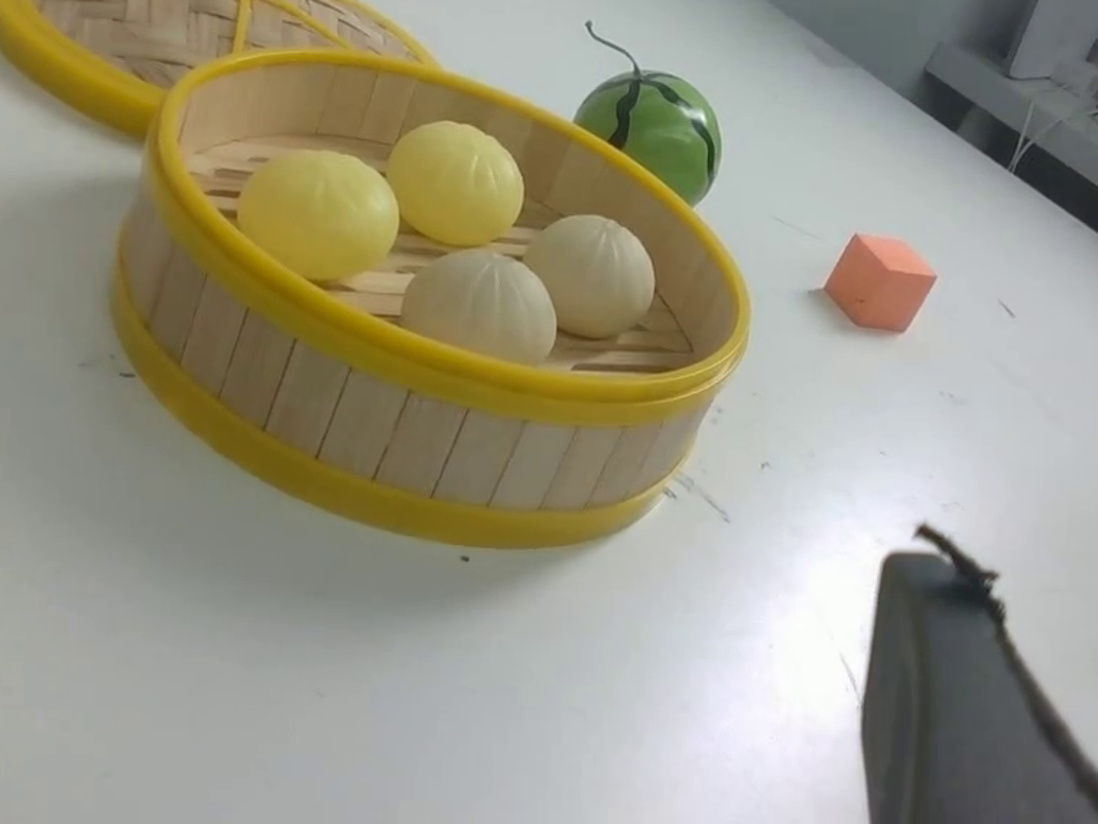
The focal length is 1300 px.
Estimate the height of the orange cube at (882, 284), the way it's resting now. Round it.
Approximately 4 centimeters.
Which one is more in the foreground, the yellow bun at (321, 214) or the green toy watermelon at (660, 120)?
The yellow bun.
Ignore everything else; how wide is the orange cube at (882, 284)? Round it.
Approximately 5 centimeters.
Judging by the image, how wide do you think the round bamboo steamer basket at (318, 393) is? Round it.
Approximately 20 centimeters.
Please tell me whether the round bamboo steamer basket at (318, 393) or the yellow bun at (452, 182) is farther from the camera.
The yellow bun.
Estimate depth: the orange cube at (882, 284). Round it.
Approximately 66 centimeters.
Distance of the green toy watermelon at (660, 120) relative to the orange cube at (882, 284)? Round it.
Approximately 14 centimeters.
